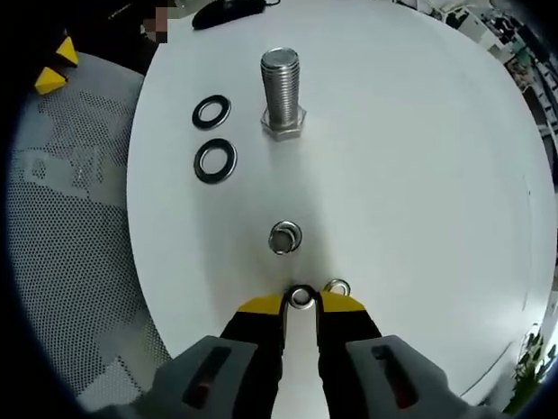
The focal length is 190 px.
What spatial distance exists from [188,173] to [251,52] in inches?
5.60

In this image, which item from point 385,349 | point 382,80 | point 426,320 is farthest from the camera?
point 382,80

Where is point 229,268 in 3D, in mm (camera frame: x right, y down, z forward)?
(-35, 41, 126)

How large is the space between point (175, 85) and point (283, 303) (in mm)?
224

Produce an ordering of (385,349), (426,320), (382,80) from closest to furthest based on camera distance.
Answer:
(385,349), (426,320), (382,80)

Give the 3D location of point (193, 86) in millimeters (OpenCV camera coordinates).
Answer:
(-89, -122, 147)

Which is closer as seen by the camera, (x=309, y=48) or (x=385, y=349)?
(x=385, y=349)

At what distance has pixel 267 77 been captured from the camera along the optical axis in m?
0.077

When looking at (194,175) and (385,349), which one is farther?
(194,175)

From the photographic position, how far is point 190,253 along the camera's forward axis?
129 millimetres

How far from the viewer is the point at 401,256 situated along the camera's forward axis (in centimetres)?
11.8

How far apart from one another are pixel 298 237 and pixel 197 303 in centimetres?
9.4

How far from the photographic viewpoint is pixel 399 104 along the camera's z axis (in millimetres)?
132

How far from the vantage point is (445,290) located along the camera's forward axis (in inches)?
4.37

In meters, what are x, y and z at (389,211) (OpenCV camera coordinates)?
(0.080, 0.001, 0.123)

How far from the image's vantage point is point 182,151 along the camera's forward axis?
139mm

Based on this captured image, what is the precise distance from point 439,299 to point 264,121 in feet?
0.703

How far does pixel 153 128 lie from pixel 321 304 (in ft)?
0.667

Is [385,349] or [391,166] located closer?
[385,349]

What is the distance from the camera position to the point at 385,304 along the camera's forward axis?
116mm

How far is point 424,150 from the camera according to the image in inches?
4.94

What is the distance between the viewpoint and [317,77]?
13.9cm

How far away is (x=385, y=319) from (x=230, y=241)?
13.4 cm
